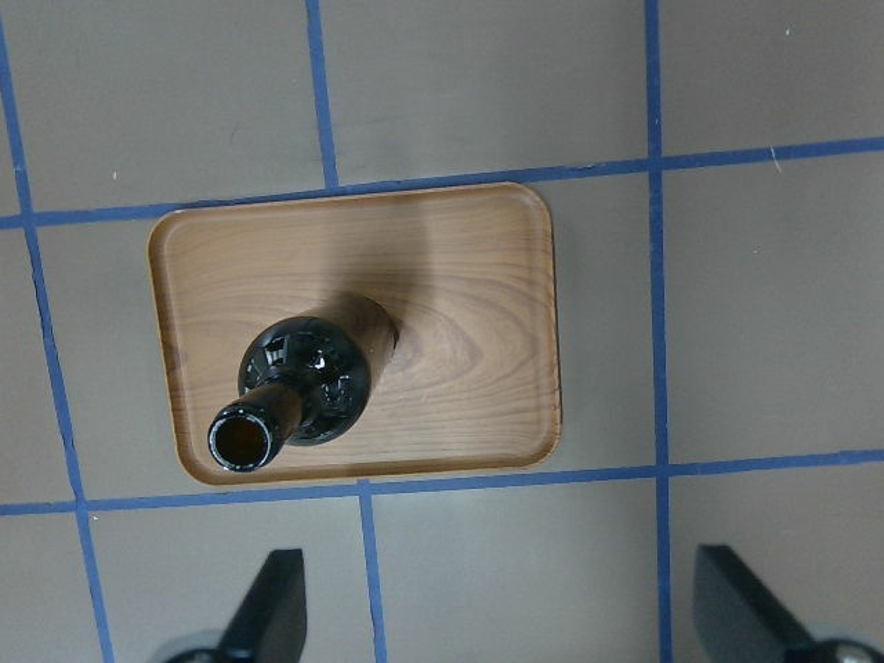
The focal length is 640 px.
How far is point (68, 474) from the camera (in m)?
0.54
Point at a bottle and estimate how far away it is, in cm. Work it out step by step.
Position in the image: (311, 369)
Edge pixels: (274, 325), (325, 441)
Size in the image = √((325 − 274)² + (441 − 325)²) = 127 px
Physical size ≈ 7.0 cm
Distance from the camera = focal length × physical size ÷ size in the image = 640 × 7.0 ÷ 127 = 35.3 cm
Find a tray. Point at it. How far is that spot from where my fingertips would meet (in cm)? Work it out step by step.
Where the fingertips would meet: pixel (495, 563), depth ≈ 16.0 cm
Tray: pixel (456, 261), depth ≈ 49.5 cm
Forward = object depth − fingertip depth = 49.5 − 16.0 = 33.5 cm
Right of the fingertips ≈ -0.4 cm
Down from the fingertips ≈ -11.3 cm
Distance = √(forward² + right² + down²) = √(33.5² + (-0.4)² + (-11.3)²) = 35.4 cm
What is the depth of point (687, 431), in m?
0.51
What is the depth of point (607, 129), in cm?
47.6
